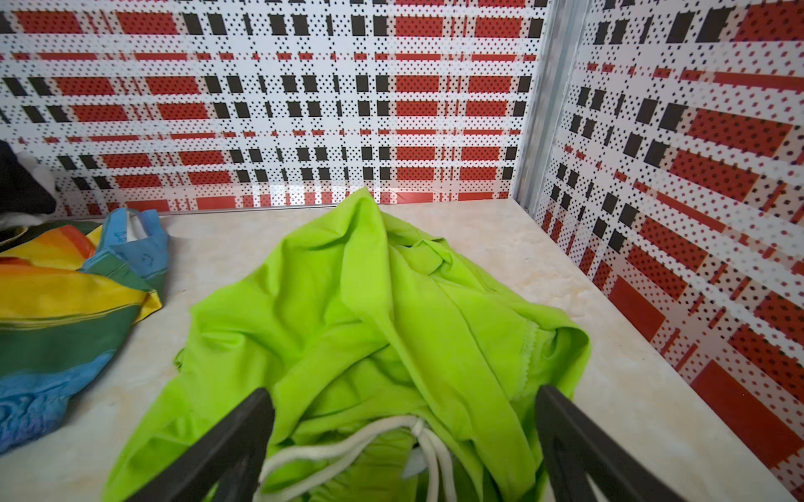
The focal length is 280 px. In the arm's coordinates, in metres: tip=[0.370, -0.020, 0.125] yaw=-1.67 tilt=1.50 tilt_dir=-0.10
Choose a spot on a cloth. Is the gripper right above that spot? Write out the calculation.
Cloth: at (367, 325)
Where the gripper would land: (403, 490)
Error right in the picture ≈ -0.022 m
Error up in the picture ≈ 0.070 m
Picture right, in the arm's axes = (cos(yaw), sin(yaw)) = (cos(-1.67), sin(-1.67)) = (-0.099, -0.995)
Picture up, in the arm's axes = (-sin(yaw), cos(yaw)) = (0.995, -0.099)
Move = error right × picture right + error up × picture up = -0.022 × (-0.099, -0.995) + 0.070 × (0.995, -0.099) = (0.072, 0.015) m
New position = tip + move = (0.370, -0.020) + (0.072, 0.015) = (0.442, -0.005) m
Length of the move = √(0.072² + 0.015²) = 0.074 m
Lined up (within 0.02 m)? 0.074 ≥ 0.02, so no
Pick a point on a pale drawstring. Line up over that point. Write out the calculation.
Pale drawstring: at (350, 446)
Where the gripper would land: (403, 490)
Error right in the picture ≈ -0.025 m
Error up in the picture ≈ 0.014 m
Picture right, in the arm's axes = (cos(yaw), sin(yaw)) = (cos(-1.67), sin(-1.67)) = (-0.099, -0.995)
Picture up, in the arm's axes = (-sin(yaw), cos(yaw)) = (0.995, -0.099)
Move = error right × picture right + error up × picture up = -0.025 × (-0.099, -0.995) + 0.014 × (0.995, -0.099) = (0.016, 0.023) m
New position = tip + move = (0.370, -0.020) + (0.016, 0.023) = (0.386, 0.003) m
Length of the move = √(0.016² + 0.023²) = 0.028 m
Lined up already (within 0.02 m)? 0.028 ≥ 0.02, so no
